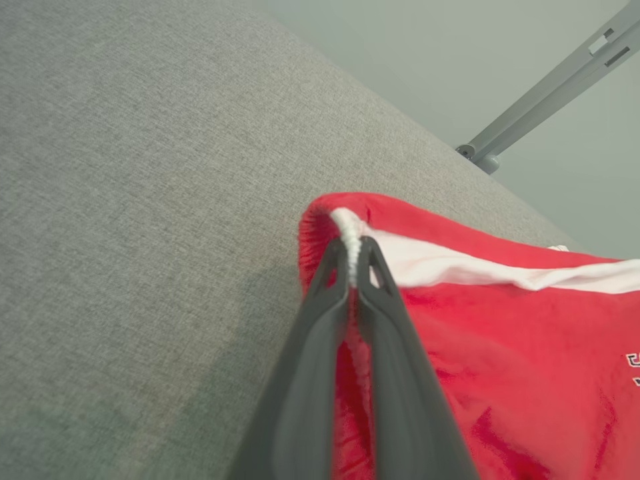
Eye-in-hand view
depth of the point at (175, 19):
8.1 in
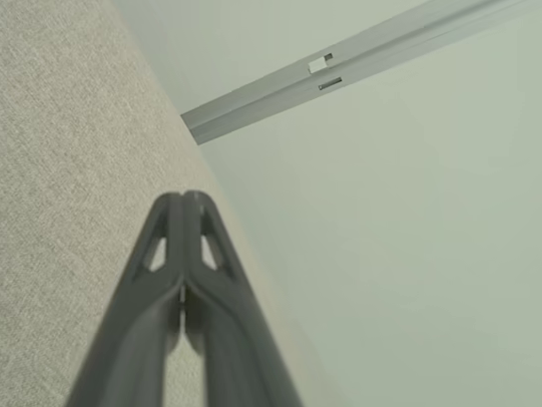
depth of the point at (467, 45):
27.1 in
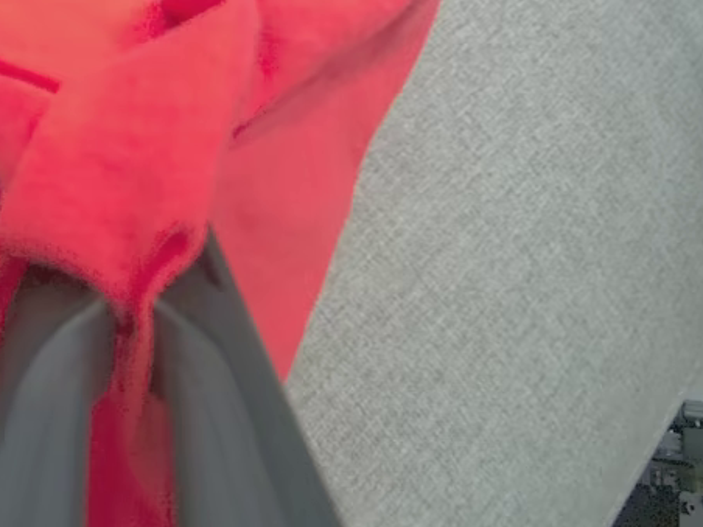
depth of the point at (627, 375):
9.9 in
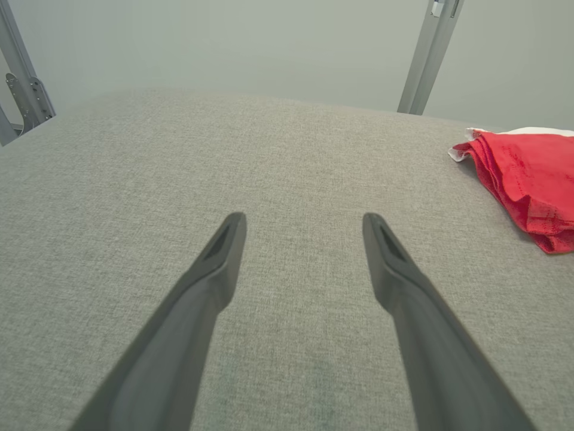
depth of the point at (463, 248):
8.1 in
